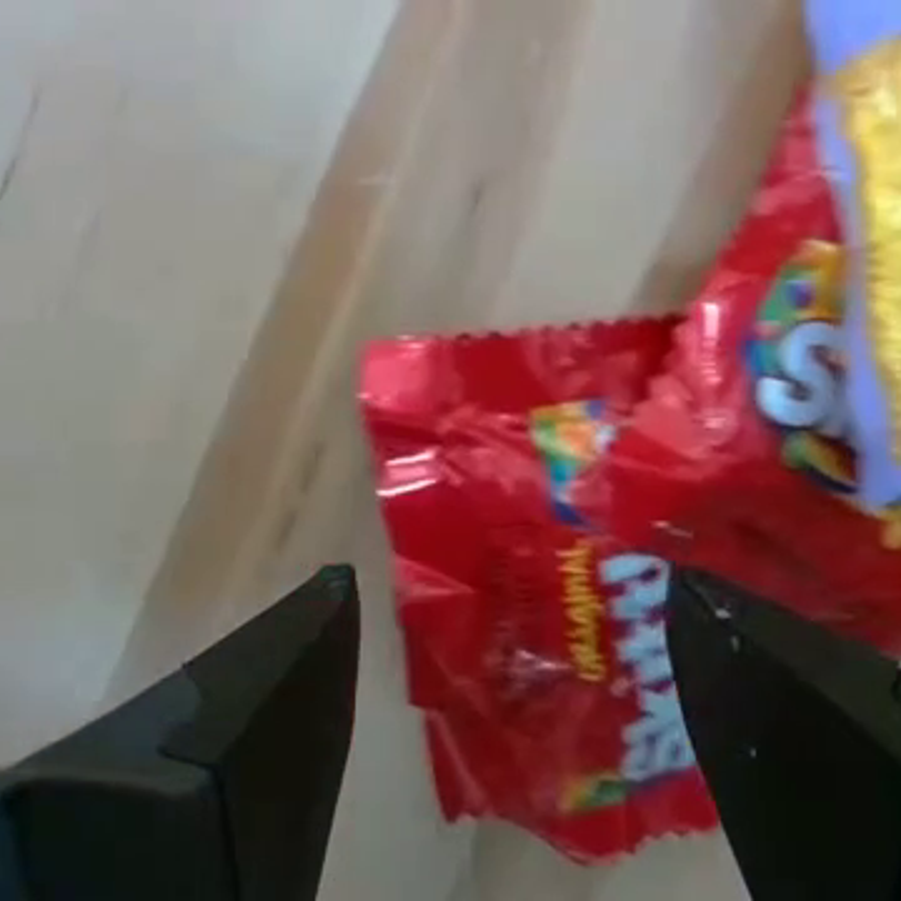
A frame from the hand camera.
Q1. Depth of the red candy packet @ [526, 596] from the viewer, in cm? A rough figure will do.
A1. About 11 centimetres

